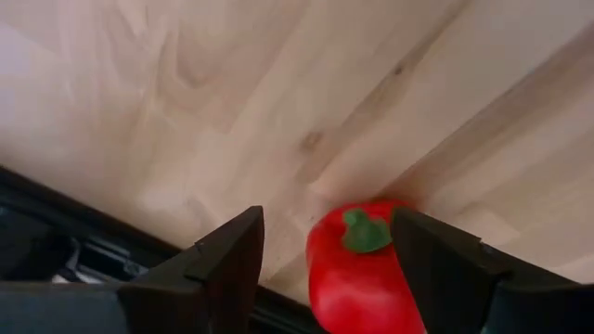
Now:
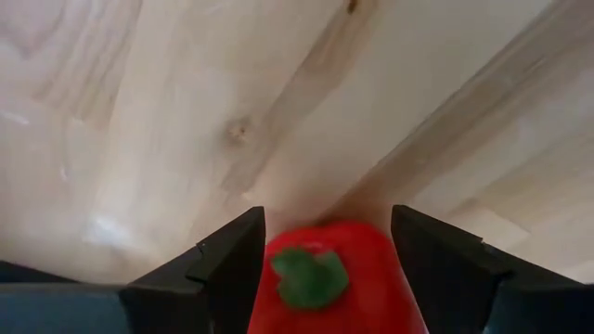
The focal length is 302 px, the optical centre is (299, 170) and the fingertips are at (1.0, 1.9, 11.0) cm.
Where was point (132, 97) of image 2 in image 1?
[250, 114]
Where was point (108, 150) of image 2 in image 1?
[223, 147]
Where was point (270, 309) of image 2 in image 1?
[335, 251]
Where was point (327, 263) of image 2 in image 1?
[378, 224]
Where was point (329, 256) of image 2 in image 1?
[379, 221]
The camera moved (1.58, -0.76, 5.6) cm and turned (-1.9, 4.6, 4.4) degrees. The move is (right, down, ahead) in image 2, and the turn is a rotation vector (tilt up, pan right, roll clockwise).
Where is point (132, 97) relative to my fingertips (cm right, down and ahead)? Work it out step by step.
Match in image 1: (250, 114)
Lens distortion: small
Corrected for the turn = (250, 114) rotated by (1.9, -4.6, -4.4) degrees = (220, 107)
Disparity in x = 220 - 132 = 88 px
Pixels from centre = 220 - 299 = -79 px
Depth = (focal length * move right - pixels from centre * move ahead) / disparity = (302 * 1.58 - (-79) * 5.6) / 88 = (477.16 - (-442.4)) / 88 = 919.56 / 88 = 10.4 cm
Right of the camera = (x - centre x) * depth / focal length = (132 - 299) * 10.4 / 302 = -5.8 cm
Down from the camera = (y - centre y) * depth / focal length = (97 - 170) * 10.4 / 302 = -2.5 cm
From the fingertips = (right, down, depth) - fingertips = (-5.8, -2.5, 10.4) - (1.0, 1.9, 11.0) = (-6.8, -4.4, -0.6) cm
Between the fingers? no
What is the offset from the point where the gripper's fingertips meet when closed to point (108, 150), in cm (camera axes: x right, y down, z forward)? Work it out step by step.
Match in image 1: (223, 147)
Lens distortion: small
Corrected for the turn = (223, 147) rotated by (1.9, -4.6, -4.4) degrees = (194, 143)
Disparity in x = 194 - 108 = 86 px
Pixels from centre = 194 - 299 = -105 px
Depth = (focal length * move right - pixels from centre * move ahead) / disparity = (302 * 1.58 - (-105) * 5.6) / 86 = (477.16 - (-588)) / 86 = 1065.16 / 86 = 12.4 cm
Right of the camera = (x - centre x) * depth / focal length = (108 - 299) * 12.4 / 302 = -7.8 cm
Down from the camera = (y - centre y) * depth / focal length = (150 - 170) * 12.4 / 302 = -0.8 cm
From the fingertips = (right, down, depth) - fingertips = (-7.8, -0.8, 12.4) - (1.0, 1.9, 11.0) = (-8.8, -2.7, 1.4) cm
Between the fingers? no
